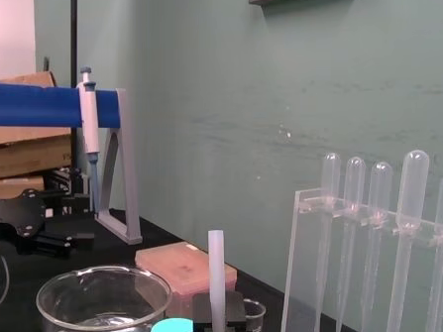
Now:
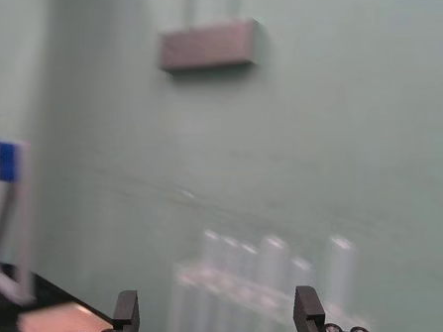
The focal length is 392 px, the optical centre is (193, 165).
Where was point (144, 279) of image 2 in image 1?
[245, 223]
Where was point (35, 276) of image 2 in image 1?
[140, 219]
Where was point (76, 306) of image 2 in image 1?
[184, 244]
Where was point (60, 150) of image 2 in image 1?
[154, 101]
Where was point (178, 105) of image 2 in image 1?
[273, 40]
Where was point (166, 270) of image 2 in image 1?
[267, 213]
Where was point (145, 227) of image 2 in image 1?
[243, 171]
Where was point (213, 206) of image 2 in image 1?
[316, 145]
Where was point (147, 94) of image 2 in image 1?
[237, 33]
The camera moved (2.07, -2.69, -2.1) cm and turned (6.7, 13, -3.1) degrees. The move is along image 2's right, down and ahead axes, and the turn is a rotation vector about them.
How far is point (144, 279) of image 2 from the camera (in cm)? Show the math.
In image 1: (245, 223)
Lens distortion: small
Without the rotation = (245, 223) rotated by (-6.7, -13, 3.1) degrees = (151, 271)
Shift in y = 271 - 279 = -8 px, too small to triangulate
Depth: about 99.6 cm
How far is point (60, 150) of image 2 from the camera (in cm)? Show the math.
In image 1: (154, 101)
Lens distortion: small
Without the rotation = (154, 101) rotated by (-6.7, -13, 3.1) degrees = (64, 141)
Shift in y = 141 - 150 = -9 px, too small to triangulate
Depth: about 129.4 cm
